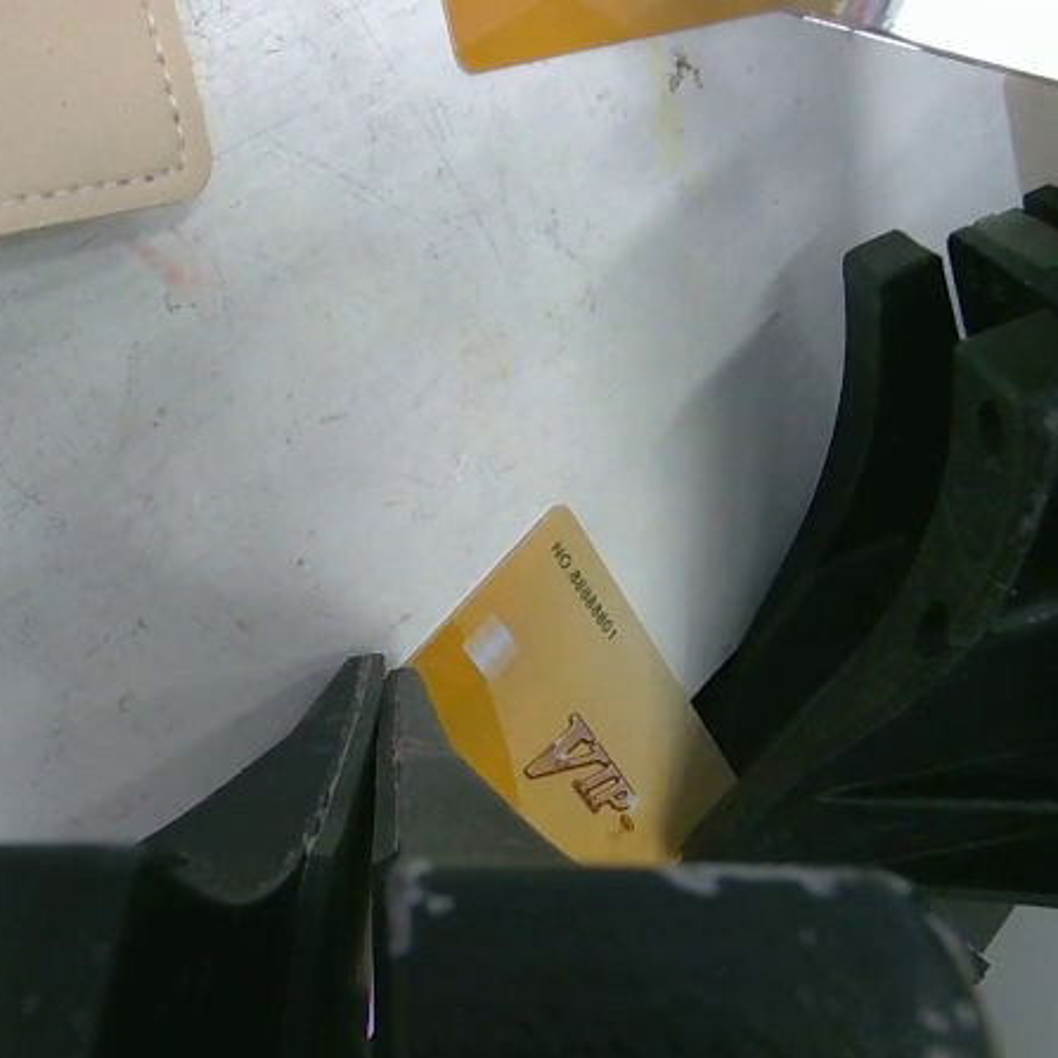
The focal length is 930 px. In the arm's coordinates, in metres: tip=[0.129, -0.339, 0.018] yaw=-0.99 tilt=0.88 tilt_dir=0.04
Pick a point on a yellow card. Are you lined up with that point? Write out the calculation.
Yellow card: at (552, 687)
Spot straight below the gripper: (371, 680)
Error right in the image ≈ 0.039 m
Error up in the image ≈ -0.006 m
Image right, in the arm's axes = (cos(yaw), sin(yaw)) = (cos(-0.99), sin(-0.99)) = (0.549, -0.836)
Image up, in the arm's axes = (-sin(yaw), cos(yaw)) = (0.836, 0.549)
Move = error right * image right + error up * image up = 0.039 * (0.549, -0.836) + (-0.006) * (0.836, 0.549) = (0.016, -0.036) m
New position = tip + move = (0.129, -0.339) + (0.016, -0.036) = (0.145, -0.375) m
Distance to move = sqrt(0.016^2 + (-0.036)^2) = 0.039 m
Lined up (within 0.02 m)? 0.039 >= 0.02, so no
